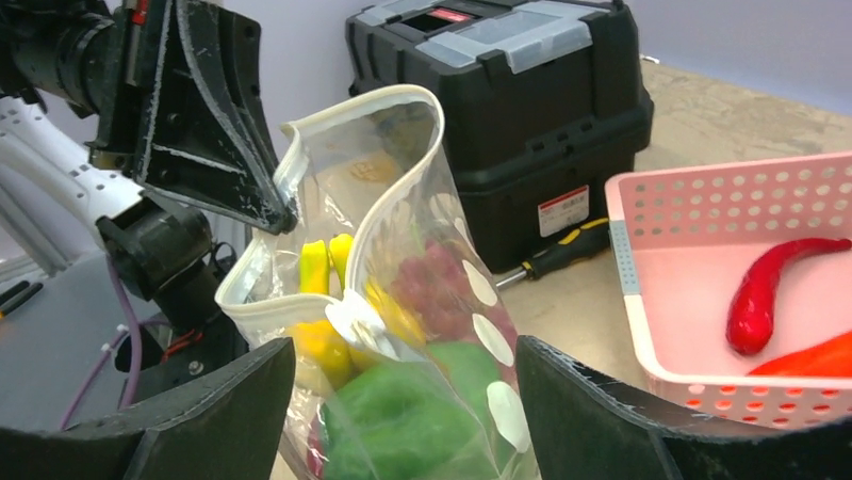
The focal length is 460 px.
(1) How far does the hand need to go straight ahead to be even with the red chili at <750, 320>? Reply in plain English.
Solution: 10.6 centimeters more.
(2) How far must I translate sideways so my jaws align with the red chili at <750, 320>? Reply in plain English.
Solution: 24.1 centimeters to the right, approximately.
